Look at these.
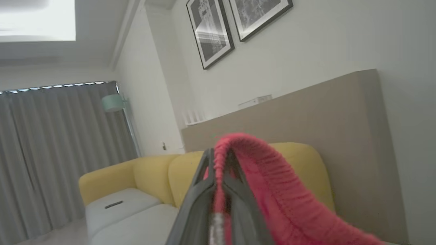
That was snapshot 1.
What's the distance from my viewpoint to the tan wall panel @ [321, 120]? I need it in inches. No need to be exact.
33 inches
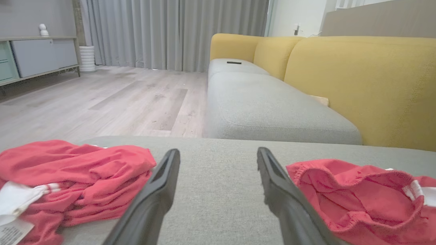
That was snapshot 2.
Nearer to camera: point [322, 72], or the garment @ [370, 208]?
the garment @ [370, 208]
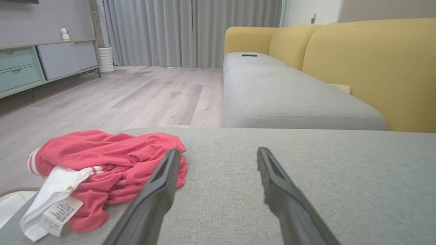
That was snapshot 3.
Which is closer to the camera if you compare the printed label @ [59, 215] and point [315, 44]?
the printed label @ [59, 215]
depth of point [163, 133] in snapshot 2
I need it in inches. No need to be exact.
52 inches
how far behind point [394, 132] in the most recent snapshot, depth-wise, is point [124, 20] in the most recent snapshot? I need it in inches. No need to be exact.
121 inches
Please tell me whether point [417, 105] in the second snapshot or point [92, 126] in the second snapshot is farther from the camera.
point [92, 126] in the second snapshot
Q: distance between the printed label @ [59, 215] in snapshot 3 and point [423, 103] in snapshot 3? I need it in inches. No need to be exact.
39 inches
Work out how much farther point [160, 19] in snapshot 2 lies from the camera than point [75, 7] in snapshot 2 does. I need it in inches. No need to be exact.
28 inches
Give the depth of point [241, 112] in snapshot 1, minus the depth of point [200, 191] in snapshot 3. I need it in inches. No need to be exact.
37 inches
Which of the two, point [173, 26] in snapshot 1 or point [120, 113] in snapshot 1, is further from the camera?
point [120, 113] in snapshot 1
